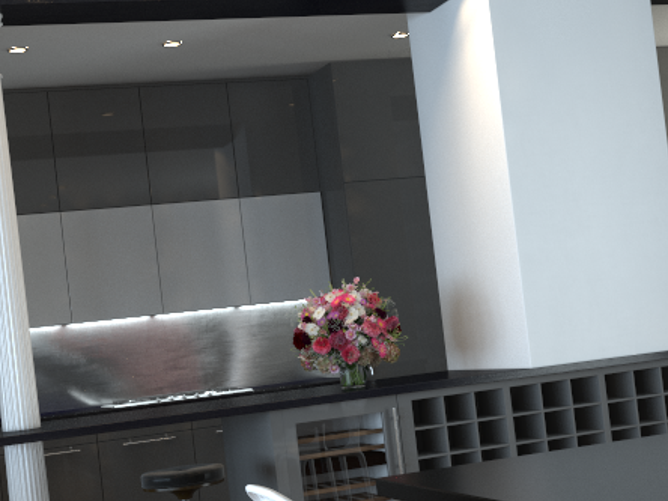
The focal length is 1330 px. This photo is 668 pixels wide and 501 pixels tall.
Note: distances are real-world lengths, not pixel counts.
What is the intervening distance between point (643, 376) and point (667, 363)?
178mm

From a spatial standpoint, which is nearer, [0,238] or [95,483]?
[0,238]

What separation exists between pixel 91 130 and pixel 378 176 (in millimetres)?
1903

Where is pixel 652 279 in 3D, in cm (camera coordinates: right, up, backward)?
(163, -15, -686)

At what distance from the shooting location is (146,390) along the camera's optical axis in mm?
8986

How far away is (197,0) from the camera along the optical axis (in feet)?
21.3

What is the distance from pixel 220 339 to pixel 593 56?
139 inches

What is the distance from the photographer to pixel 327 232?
360 inches

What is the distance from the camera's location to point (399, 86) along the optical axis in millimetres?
8970

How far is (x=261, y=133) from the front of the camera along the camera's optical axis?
905cm

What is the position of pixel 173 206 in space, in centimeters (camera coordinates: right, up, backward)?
(-106, 29, -879)

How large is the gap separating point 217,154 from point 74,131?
0.96 m

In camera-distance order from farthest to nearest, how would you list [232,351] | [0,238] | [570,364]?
1. [232,351]
2. [570,364]
3. [0,238]

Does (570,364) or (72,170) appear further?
(72,170)

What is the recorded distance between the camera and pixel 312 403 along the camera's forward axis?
20.3 ft

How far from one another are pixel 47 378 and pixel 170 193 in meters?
1.47

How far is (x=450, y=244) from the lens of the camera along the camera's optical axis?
289 inches

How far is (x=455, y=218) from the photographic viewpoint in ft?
23.8

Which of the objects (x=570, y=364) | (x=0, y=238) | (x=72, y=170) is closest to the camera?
(x=0, y=238)

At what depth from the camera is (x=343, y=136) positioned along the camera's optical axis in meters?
8.80

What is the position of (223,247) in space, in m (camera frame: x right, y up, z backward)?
(-0.74, 0.02, -8.88)

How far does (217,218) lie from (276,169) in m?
0.54

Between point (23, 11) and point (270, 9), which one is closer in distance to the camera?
point (23, 11)
